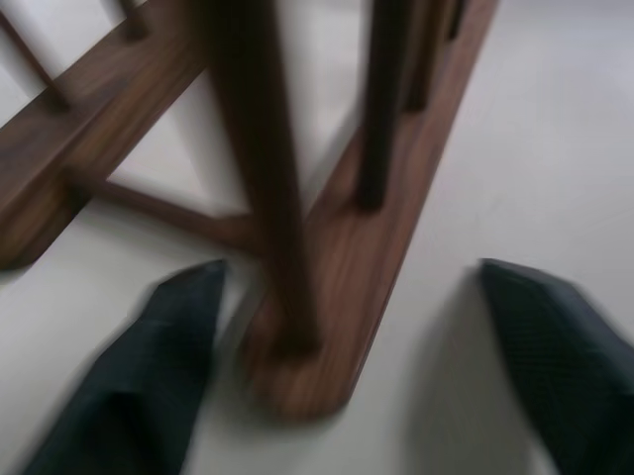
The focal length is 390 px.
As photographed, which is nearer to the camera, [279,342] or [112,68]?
[279,342]

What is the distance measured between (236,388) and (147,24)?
0.469 ft

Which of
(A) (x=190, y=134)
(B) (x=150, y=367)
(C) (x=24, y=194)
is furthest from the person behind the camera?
(A) (x=190, y=134)

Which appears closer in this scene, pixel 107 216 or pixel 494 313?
pixel 494 313

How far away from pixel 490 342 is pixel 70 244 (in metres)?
0.12

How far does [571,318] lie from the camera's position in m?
0.07

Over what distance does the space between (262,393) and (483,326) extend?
55 mm

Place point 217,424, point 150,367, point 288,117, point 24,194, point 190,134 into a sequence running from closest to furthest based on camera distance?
point 288,117, point 150,367, point 217,424, point 24,194, point 190,134

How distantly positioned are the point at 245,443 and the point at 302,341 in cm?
2.7

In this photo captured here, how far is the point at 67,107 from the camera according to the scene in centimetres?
12.5

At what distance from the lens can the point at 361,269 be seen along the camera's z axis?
0.294ft

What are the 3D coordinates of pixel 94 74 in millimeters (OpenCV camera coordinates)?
(-79, -59, 137)

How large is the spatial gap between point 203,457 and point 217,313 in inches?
1.21

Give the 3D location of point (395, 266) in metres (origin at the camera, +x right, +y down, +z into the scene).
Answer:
(0.018, 0.006, 0.092)

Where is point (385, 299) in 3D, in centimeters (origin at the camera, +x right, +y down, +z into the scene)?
(1.5, 1.4, 8.8)

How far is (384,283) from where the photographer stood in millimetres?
89

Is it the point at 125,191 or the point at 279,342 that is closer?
the point at 279,342

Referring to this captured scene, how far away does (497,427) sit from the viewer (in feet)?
0.26

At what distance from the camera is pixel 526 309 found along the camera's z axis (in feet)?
0.26

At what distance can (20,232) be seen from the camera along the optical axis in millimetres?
109

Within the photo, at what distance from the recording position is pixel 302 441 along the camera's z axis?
82 mm

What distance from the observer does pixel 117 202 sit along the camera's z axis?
11.7 cm

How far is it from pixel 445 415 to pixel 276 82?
3.05 inches
